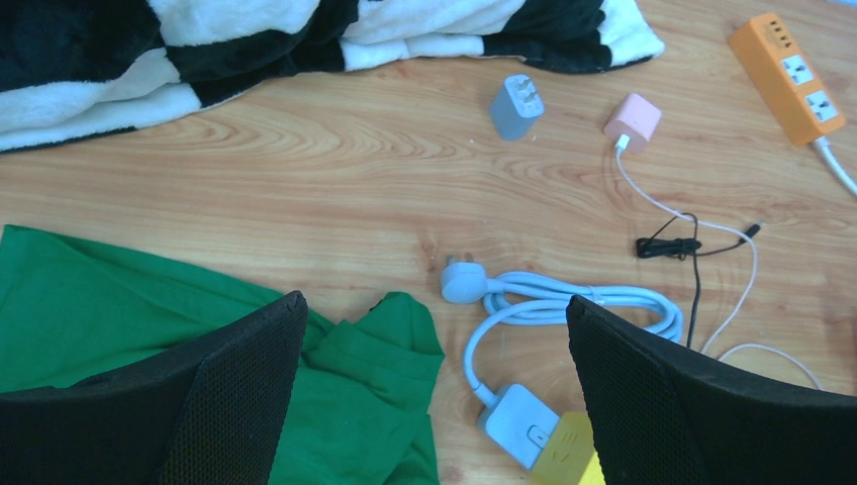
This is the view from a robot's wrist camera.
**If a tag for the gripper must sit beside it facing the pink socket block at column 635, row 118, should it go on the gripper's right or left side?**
right

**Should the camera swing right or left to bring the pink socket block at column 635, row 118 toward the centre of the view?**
right

